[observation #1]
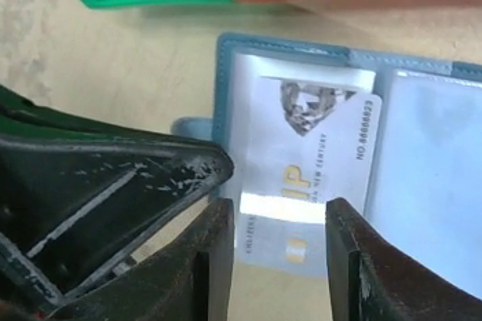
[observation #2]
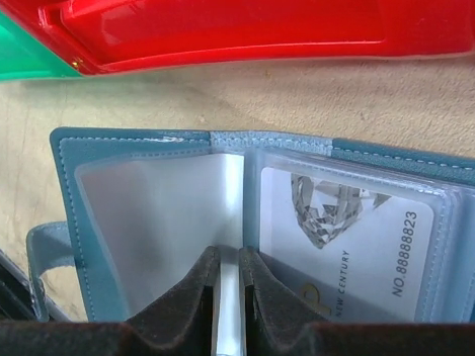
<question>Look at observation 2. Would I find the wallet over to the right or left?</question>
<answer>left</answer>
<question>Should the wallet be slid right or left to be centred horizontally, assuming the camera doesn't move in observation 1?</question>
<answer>left</answer>
